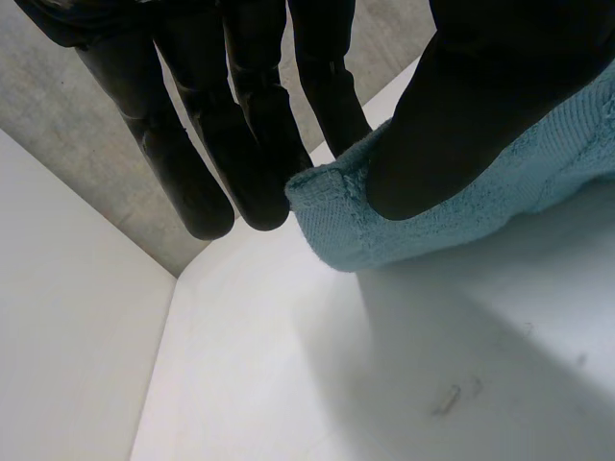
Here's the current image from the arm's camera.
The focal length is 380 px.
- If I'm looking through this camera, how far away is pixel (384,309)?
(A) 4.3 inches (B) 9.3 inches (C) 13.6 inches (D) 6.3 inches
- B
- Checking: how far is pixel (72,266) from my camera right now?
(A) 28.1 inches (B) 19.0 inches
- B
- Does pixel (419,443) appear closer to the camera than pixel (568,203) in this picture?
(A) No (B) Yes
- B
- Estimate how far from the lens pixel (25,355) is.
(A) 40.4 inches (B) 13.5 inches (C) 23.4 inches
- B
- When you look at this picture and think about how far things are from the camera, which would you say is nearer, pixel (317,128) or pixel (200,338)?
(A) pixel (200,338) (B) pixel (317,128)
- A
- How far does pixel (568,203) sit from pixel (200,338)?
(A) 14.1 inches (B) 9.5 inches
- A
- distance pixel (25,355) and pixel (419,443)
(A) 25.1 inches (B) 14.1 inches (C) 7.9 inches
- B
